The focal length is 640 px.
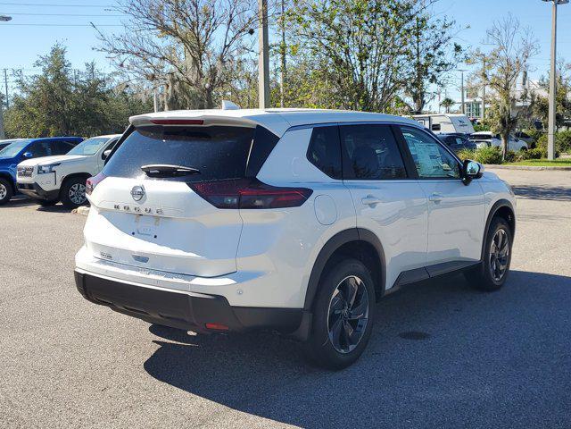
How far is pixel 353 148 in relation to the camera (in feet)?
16.0

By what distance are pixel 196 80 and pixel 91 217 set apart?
9.97 m

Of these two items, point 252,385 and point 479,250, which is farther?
point 479,250

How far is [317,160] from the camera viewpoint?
4.46 meters

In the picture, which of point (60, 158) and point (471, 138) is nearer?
point (60, 158)

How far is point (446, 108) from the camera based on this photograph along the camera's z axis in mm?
69125

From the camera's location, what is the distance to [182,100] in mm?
15086

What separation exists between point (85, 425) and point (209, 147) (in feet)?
6.06

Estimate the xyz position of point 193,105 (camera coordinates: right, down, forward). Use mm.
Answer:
(-2246, -2637, 15539)

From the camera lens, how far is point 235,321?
3904 mm

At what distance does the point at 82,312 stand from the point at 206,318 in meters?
2.61

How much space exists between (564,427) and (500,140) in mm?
33175

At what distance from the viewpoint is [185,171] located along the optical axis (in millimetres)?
4109

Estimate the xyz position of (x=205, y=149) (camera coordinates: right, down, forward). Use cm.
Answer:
(-52, -42, 418)

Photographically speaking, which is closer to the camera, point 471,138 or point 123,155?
point 123,155

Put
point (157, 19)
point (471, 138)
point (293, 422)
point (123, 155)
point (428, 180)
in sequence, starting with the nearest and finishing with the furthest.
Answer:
point (293, 422)
point (123, 155)
point (428, 180)
point (157, 19)
point (471, 138)

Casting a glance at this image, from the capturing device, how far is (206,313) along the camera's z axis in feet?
12.7

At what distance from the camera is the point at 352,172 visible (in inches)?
187

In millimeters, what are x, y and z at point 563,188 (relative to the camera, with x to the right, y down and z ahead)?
(7587, -718, 17438)

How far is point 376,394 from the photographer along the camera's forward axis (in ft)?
13.4

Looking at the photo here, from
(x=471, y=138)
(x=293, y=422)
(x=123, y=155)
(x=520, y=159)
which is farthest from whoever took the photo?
(x=471, y=138)

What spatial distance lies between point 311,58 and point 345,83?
105cm

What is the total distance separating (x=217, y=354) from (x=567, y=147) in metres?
33.3
